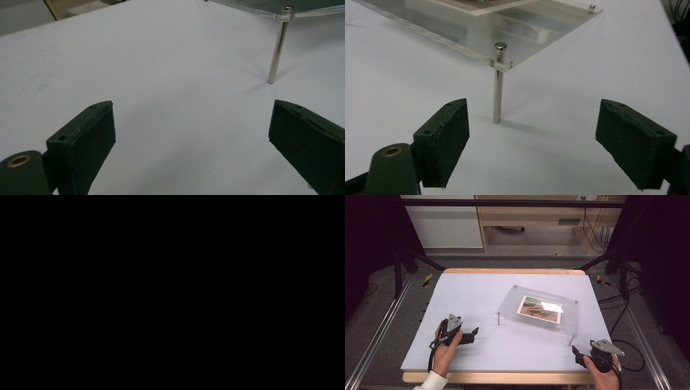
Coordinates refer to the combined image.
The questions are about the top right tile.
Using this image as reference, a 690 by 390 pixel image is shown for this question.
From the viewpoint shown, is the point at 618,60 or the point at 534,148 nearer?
the point at 534,148

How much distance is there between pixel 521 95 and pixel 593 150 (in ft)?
0.25

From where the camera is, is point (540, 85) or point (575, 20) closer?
point (540, 85)

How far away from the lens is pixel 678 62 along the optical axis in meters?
0.19

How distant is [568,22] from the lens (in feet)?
0.80

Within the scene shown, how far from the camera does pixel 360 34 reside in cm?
24.4

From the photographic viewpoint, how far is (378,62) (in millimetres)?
206

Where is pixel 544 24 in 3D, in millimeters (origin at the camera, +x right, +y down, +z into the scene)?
(36, -99, 240)

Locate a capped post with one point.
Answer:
[498,83]

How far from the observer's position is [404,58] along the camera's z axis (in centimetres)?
20.9

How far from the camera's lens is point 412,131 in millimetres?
147

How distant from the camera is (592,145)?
0.445ft

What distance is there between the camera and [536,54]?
0.21 metres

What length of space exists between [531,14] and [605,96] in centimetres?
16.5

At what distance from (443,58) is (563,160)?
0.554ft

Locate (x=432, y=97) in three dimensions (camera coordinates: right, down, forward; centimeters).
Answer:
(-8.2, 0.1, 17.0)

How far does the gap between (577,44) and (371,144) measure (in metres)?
0.23
